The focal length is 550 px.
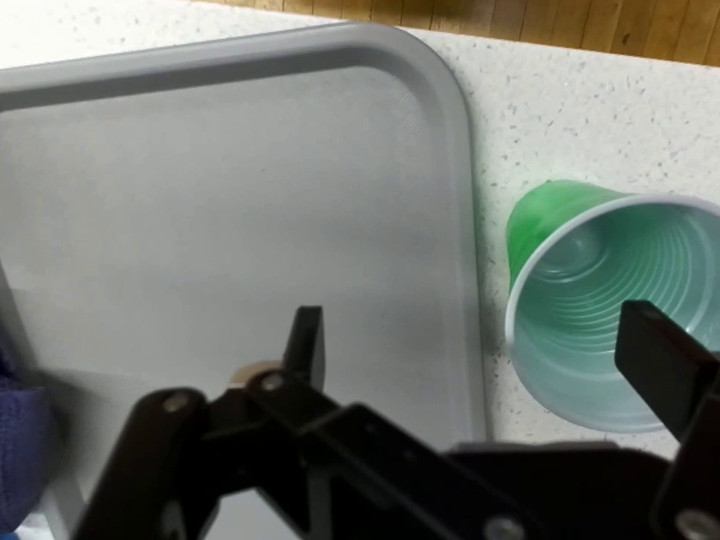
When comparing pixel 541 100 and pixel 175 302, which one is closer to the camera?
pixel 541 100

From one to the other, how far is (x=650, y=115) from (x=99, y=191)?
302 millimetres

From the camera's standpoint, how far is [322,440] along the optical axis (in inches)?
3.58

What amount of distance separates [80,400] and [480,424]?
0.262 metres

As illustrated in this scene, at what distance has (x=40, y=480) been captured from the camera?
34.4cm

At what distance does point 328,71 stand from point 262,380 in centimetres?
20.9

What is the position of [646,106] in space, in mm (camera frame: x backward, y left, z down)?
(-274, -145, -83)

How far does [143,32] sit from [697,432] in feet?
0.990

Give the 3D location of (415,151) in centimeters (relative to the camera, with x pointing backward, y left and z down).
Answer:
(-29.1, -3.0, -6.3)

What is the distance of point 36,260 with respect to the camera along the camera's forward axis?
1.101 feet

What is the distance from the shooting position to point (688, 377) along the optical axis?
0.124m

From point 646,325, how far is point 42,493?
1.255ft

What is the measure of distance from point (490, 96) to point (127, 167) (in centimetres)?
20.4

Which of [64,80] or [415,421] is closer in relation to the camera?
[64,80]

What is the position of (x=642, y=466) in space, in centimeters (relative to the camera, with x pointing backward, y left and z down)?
(-8.8, -4.6, 3.2)

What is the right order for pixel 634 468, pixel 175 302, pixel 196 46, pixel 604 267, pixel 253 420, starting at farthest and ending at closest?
pixel 175 302 → pixel 604 267 → pixel 196 46 → pixel 253 420 → pixel 634 468

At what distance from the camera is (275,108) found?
29.1 cm

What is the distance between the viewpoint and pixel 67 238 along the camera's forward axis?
0.329 metres

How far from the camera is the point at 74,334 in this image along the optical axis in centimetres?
35.0

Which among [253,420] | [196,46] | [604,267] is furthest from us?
[604,267]

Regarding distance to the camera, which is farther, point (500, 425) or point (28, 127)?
point (500, 425)

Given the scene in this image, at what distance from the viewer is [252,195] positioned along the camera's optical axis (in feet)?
1.011

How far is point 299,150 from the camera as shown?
297 millimetres
